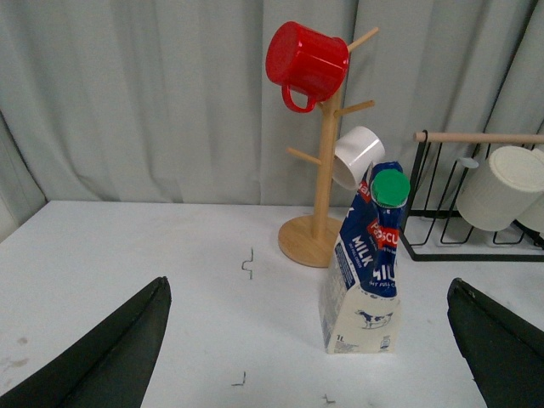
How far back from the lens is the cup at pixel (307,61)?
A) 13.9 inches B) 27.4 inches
A
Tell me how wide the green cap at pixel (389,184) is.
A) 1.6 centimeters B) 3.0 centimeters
B
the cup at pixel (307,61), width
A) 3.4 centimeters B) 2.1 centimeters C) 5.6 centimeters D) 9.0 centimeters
D
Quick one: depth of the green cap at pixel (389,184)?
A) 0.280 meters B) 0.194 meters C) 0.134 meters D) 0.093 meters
A
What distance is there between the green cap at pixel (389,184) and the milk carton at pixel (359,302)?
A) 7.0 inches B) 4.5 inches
B
